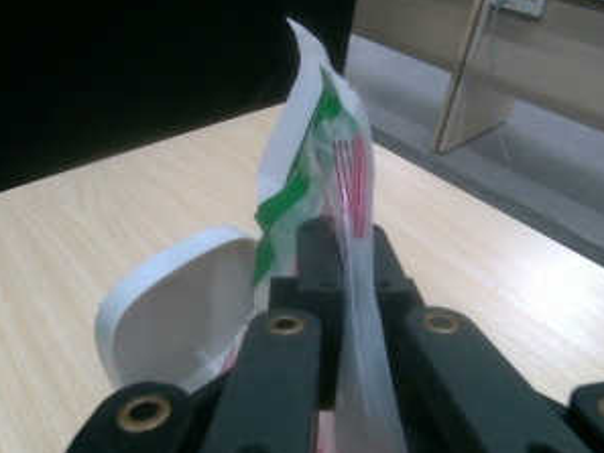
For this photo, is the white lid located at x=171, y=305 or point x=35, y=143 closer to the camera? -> The white lid located at x=171, y=305
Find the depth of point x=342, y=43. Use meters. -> 1.337 meters
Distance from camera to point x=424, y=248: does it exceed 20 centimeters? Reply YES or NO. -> YES
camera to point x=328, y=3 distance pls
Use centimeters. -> 120.4 centimeters
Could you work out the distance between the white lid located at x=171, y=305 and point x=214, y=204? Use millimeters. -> 310 millimeters
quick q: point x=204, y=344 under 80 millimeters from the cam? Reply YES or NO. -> NO
